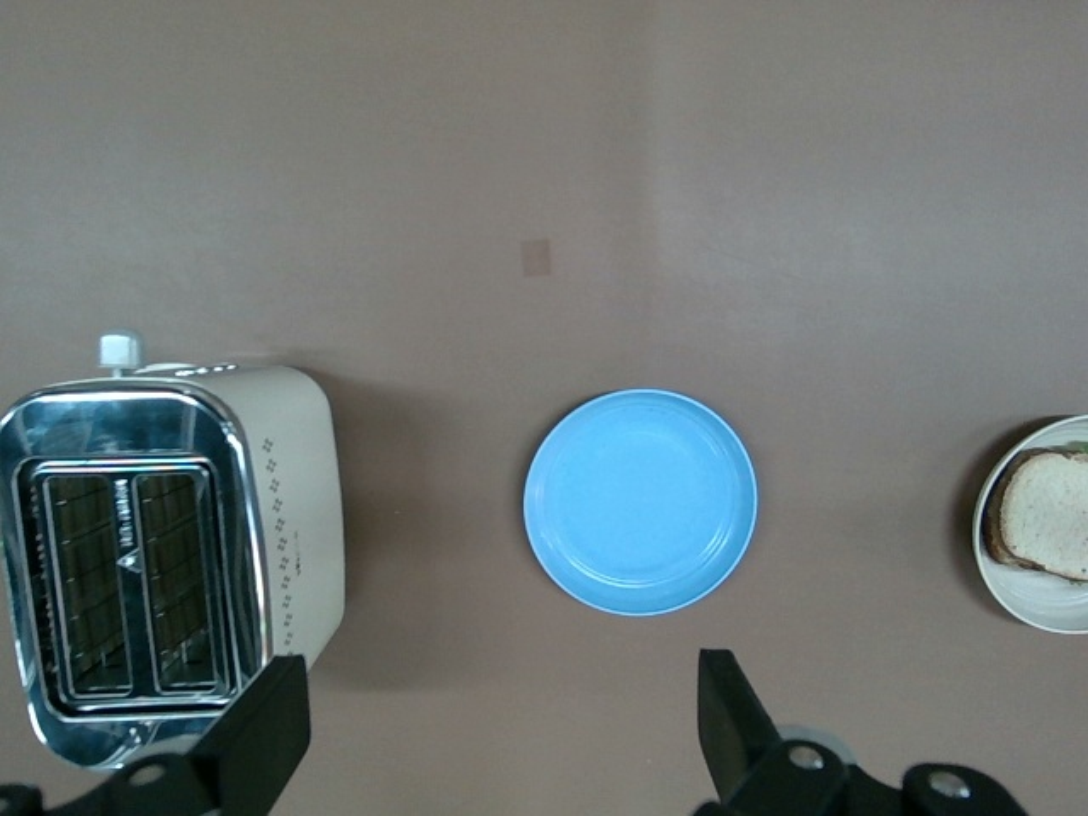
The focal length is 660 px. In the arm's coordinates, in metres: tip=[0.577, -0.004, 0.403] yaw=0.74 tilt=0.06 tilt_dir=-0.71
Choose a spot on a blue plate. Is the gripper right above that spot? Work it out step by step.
Blue plate: at (640, 485)
Spot straight below the gripper: (534, 416)
Gap right in the picture ~ 0.091 m
Gap up in the picture ~ -0.061 m
Picture right, in the arm's axes = (cos(yaw), sin(yaw)) = (cos(0.74), sin(0.74)) = (0.738, 0.674)
Picture up, in the arm's axes = (-sin(yaw), cos(yaw)) = (-0.674, 0.738)
Move = gap right * picture right + gap up * picture up = 0.091 * (0.738, 0.674) + (-0.061) * (-0.674, 0.738) = (0.108, 0.016) m
Goal = tip + move = (0.577, -0.004) + (0.108, 0.016) = (0.685, 0.012) m
Length of the move = sqrt(0.108**2 + 0.016**2) = 0.109 m
Lined up (within 0.02 m)? 0.109 >= 0.02, so no
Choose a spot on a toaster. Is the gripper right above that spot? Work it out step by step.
Toaster: at (172, 517)
Spot straight below the gripper: (534, 416)
Gap right in the picture ~ -0.226 m
Gap up in the picture ~ -0.035 m
Picture right, in the arm's axes = (cos(yaw), sin(yaw)) = (cos(0.74), sin(0.74)) = (0.738, 0.674)
Picture up, in the arm's axes = (-sin(yaw), cos(yaw)) = (-0.674, 0.738)
Move = gap right * picture right + gap up * picture up = -0.226 * (0.738, 0.674) + (-0.035) * (-0.674, 0.738) = (-0.143, -0.178) m
Goal = tip + move = (0.577, -0.004) + (-0.143, -0.178) = (0.434, -0.182) m
Length of the move = sqrt((-0.143)**2 + (-0.178)**2) = 0.228 m
Lined up (within 0.02 m)? 0.228 >= 0.02, so no
